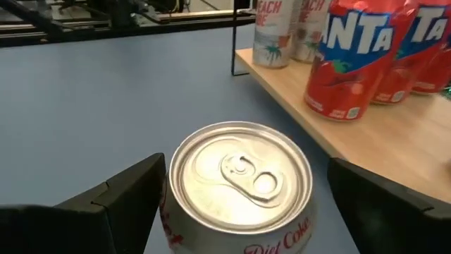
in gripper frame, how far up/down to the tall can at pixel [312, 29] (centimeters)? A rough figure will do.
Shift 7 cm up.
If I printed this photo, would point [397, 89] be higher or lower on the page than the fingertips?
Point [397, 89] is higher in the photo.
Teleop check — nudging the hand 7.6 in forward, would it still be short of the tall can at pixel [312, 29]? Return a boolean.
true
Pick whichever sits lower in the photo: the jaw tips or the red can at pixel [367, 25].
In the photo, the jaw tips appear lower than the red can at pixel [367, 25].
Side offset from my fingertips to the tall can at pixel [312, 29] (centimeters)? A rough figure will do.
Should be 11 cm to the right.
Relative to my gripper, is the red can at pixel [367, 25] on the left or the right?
The answer is right.
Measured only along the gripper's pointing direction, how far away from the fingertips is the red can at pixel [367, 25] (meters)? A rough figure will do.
0.09 m ahead.
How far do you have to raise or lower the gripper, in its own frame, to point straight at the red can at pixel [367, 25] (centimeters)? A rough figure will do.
The gripper should go 7 cm up.
